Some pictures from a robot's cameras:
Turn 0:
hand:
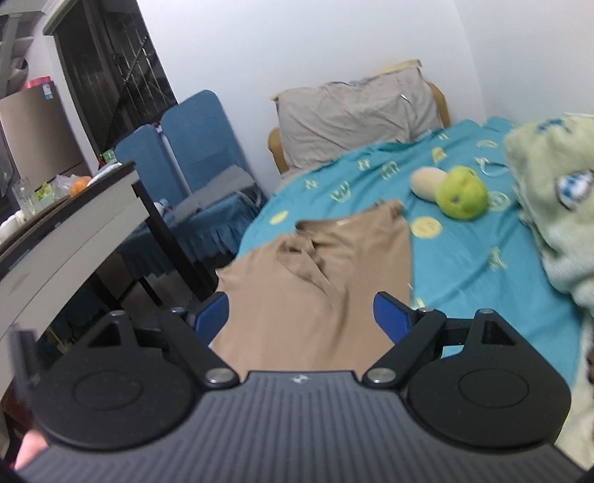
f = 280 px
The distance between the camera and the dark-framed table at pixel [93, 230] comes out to 23 inches.
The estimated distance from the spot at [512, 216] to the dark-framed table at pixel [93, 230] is 38 inches.
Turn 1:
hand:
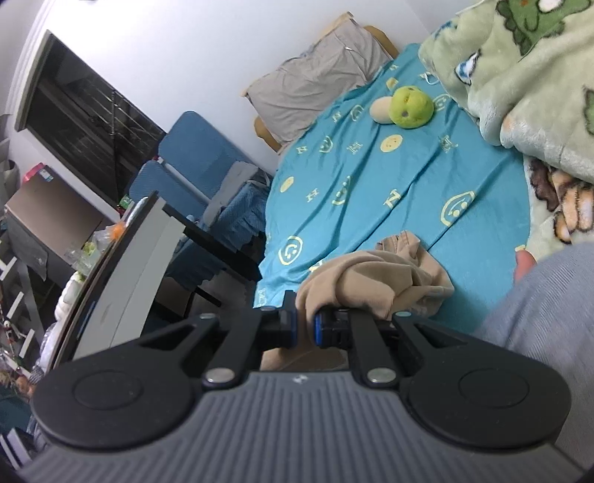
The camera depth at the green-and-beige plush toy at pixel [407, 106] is 23 inches.
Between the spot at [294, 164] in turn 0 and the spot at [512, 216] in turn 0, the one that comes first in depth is the spot at [512, 216] in turn 0.
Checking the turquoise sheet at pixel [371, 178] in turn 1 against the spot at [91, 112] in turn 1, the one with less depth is the turquoise sheet at pixel [371, 178] in turn 1.
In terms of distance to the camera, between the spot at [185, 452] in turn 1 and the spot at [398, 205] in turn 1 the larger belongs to the spot at [398, 205] in turn 1.
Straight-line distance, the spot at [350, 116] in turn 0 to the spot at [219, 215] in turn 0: 26 inches.
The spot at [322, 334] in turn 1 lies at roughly 4 inches from the camera.
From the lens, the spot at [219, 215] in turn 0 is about 43 inches away.
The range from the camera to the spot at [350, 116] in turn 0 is 39 inches.
